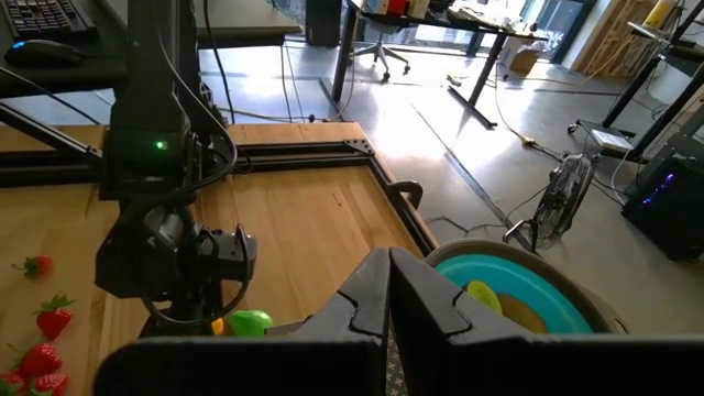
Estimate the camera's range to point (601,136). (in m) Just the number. 3.193
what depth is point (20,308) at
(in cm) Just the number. 43.8
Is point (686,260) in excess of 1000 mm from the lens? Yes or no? Yes
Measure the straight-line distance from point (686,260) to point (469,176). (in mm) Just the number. 1511
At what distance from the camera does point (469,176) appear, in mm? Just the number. 2538
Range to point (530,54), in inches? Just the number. 179.6
